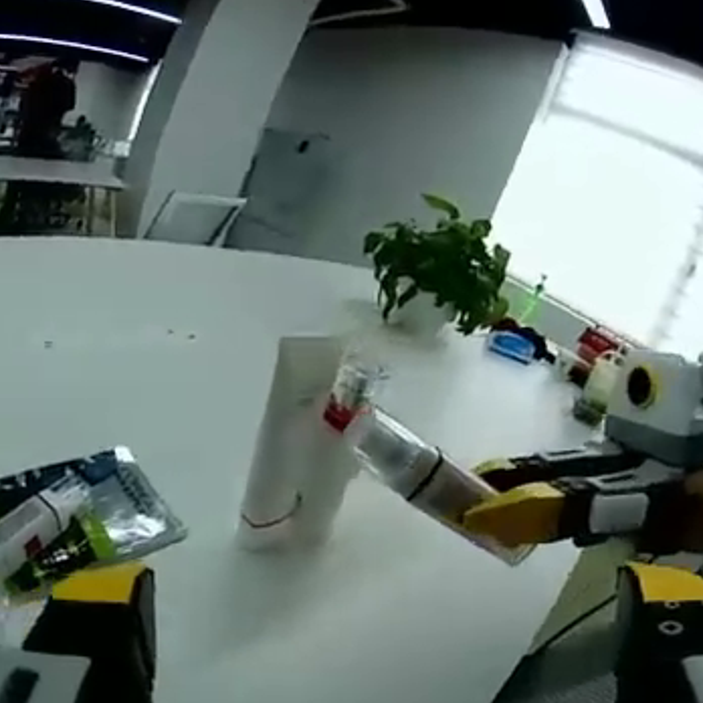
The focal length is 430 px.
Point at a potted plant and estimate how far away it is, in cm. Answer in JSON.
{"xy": [441, 275], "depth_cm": 94.9}
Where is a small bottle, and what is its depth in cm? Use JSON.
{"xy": [413, 467], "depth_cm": 20.1}
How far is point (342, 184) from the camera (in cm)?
299.7
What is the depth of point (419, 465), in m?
0.20
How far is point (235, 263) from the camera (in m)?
1.06
